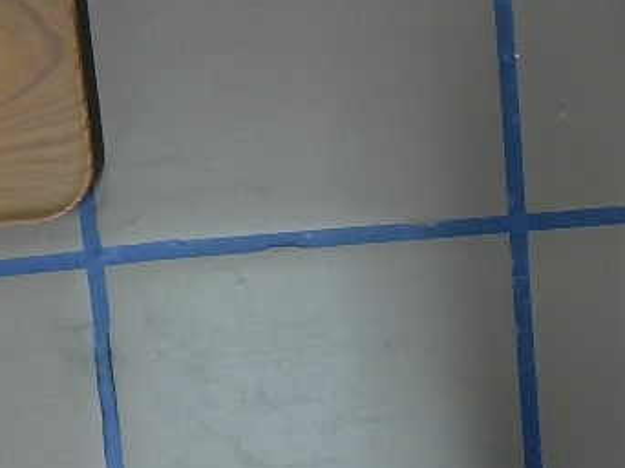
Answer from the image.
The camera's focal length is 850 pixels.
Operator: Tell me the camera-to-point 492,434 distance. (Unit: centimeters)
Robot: 47.9
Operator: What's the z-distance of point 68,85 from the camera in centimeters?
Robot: 48.3
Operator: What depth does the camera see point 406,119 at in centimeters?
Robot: 47.0
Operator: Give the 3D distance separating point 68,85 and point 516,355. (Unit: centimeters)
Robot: 29.4
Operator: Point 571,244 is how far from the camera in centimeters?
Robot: 46.7
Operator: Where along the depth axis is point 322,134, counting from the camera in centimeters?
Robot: 47.5
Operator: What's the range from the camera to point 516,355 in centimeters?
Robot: 47.4
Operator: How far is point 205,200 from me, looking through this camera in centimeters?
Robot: 48.4
